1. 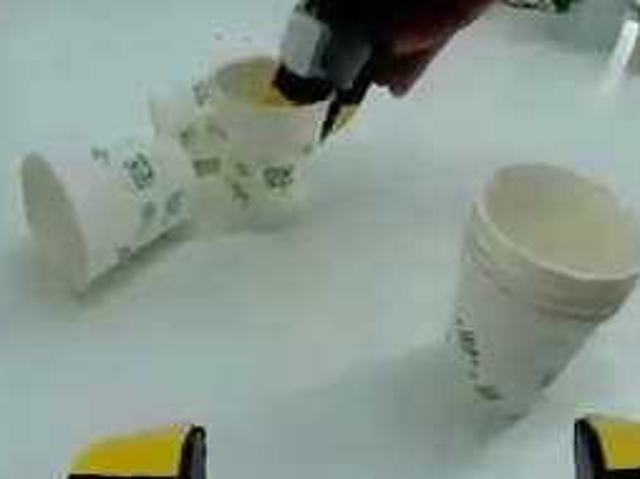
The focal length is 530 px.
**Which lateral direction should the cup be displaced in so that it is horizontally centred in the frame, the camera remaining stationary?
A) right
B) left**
B) left

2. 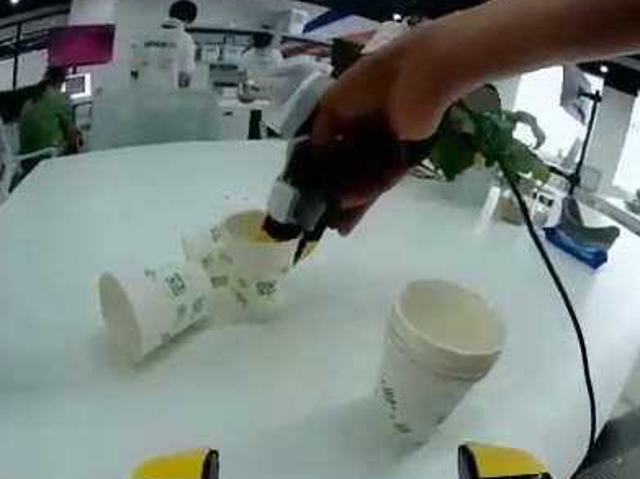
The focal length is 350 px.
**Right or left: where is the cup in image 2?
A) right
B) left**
A) right

